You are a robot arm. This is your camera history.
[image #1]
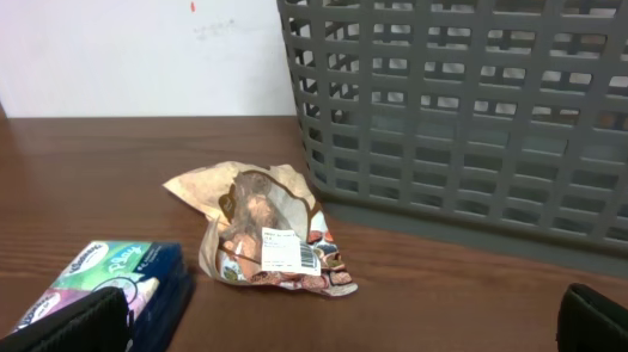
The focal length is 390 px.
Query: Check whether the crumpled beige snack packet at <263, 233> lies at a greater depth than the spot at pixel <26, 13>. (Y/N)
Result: N
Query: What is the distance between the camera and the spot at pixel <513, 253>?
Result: 34 centimetres
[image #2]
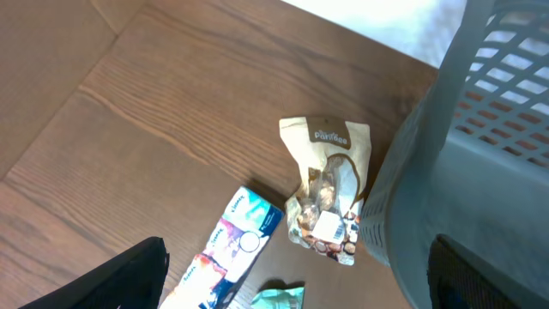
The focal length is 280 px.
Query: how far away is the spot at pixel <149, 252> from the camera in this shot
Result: 8 centimetres
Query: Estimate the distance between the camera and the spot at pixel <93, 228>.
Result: 44 centimetres
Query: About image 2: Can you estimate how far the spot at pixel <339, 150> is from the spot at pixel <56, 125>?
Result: 49 centimetres
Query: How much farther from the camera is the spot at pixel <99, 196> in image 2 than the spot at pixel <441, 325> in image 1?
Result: 16 centimetres
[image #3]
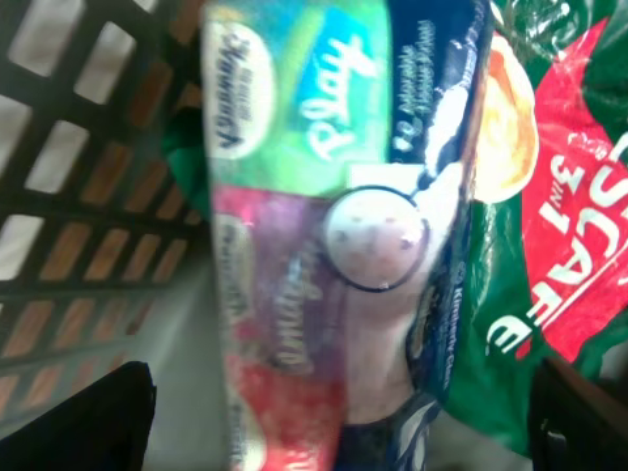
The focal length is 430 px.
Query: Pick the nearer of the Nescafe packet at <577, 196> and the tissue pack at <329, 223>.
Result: the tissue pack
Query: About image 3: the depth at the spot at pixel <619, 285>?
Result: 18 centimetres
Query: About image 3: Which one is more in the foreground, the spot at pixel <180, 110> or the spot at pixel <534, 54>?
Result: the spot at pixel <534, 54>
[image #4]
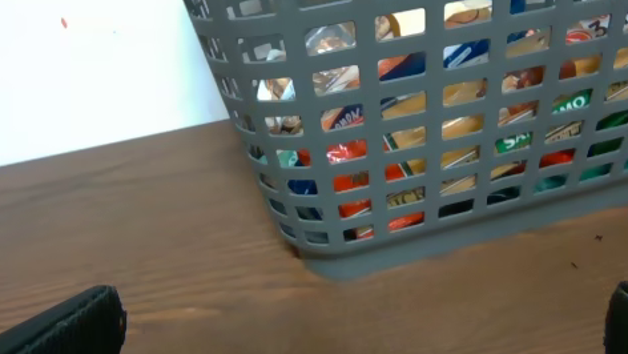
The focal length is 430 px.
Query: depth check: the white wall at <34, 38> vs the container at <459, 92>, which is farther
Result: the white wall
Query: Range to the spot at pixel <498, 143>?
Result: 28 centimetres
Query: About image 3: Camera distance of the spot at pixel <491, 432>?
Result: 17 centimetres
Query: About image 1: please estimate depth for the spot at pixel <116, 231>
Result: 39 centimetres
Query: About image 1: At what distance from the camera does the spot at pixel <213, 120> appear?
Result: 62 centimetres
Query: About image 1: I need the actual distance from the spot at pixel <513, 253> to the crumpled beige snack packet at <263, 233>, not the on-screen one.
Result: 22 centimetres
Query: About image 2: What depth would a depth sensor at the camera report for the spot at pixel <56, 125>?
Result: 48 centimetres
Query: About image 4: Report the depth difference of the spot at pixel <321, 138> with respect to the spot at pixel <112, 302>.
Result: 15 centimetres
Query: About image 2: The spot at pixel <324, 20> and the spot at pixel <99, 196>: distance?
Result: 51 centimetres
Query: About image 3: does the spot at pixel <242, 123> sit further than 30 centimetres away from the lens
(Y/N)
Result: N
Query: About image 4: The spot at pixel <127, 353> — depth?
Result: 31 centimetres
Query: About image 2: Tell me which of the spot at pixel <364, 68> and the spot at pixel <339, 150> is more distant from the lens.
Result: the spot at pixel <364, 68>
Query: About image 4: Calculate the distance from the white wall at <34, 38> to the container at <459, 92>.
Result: 53 centimetres
